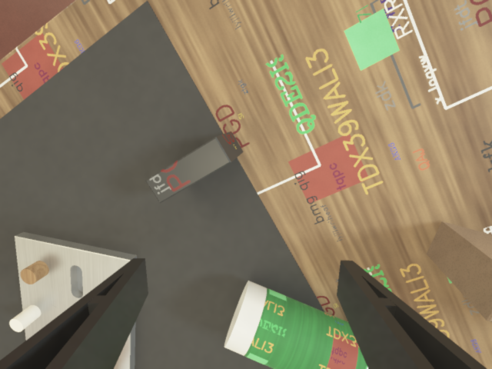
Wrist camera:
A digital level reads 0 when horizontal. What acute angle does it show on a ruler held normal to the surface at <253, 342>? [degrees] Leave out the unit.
83

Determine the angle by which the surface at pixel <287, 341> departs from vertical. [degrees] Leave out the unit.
60

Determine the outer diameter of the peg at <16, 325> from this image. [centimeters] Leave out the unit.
1.4

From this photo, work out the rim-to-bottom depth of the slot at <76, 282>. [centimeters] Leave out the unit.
0.8

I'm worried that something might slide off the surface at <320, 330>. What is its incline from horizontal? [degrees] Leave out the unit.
66

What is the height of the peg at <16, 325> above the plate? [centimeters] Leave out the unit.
1.9

